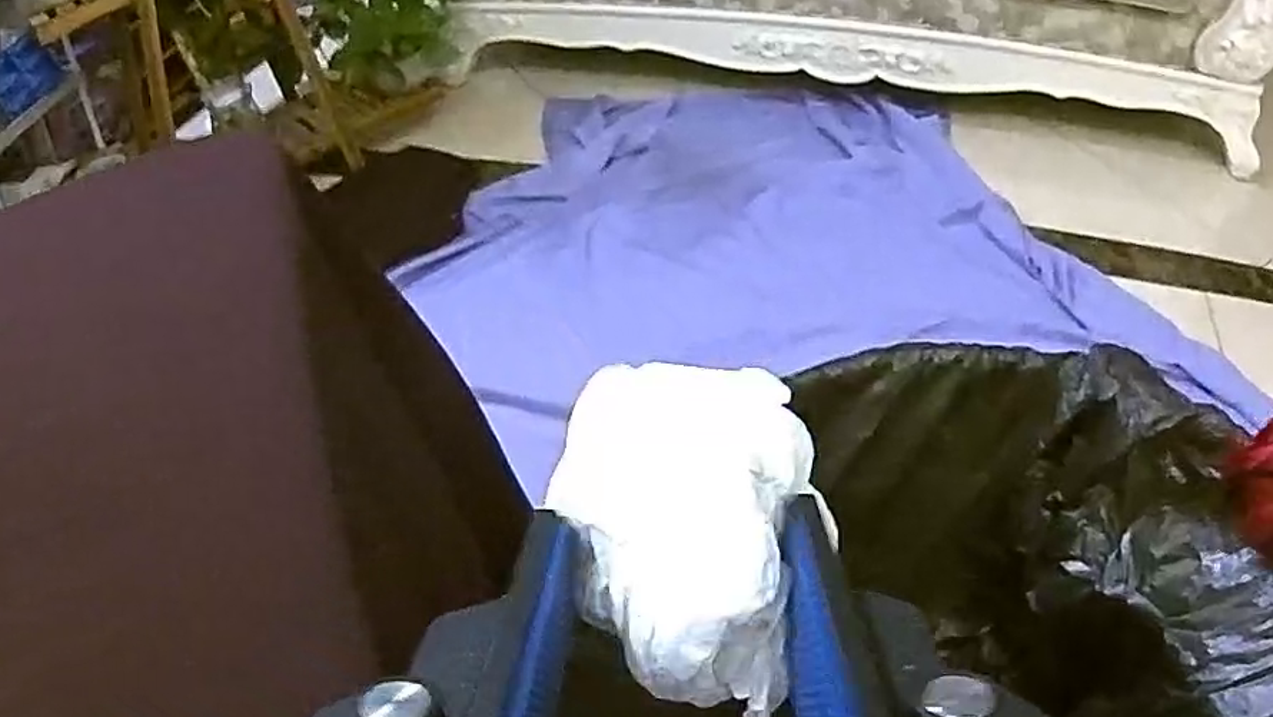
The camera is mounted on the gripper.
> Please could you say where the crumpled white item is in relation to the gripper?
The crumpled white item is held between the gripper's two blue-lined jaws.
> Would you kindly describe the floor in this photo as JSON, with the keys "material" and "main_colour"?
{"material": "tile", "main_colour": "cream"}
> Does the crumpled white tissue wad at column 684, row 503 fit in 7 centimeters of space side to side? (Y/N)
Y
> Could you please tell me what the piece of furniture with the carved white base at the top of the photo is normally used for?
Sitting on
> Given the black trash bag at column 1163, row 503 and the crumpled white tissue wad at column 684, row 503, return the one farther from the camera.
black trash bag
